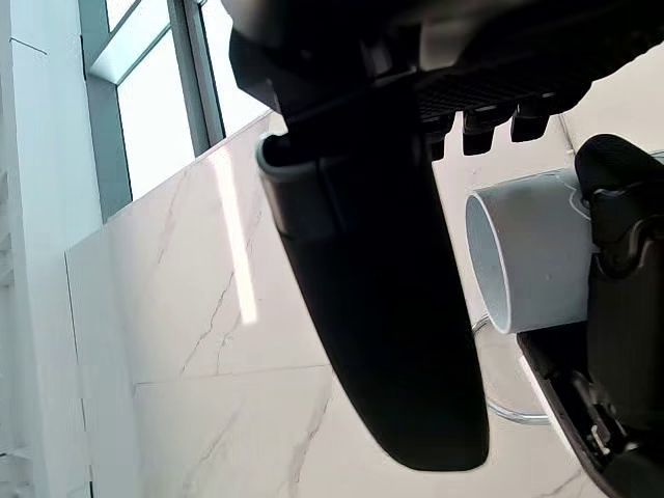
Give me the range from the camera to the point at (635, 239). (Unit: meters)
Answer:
0.10
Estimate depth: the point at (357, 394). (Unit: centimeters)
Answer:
6
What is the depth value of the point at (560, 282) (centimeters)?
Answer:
15
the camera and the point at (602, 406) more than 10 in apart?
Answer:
No
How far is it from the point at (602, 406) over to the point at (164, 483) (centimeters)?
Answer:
117
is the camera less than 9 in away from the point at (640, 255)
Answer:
Yes
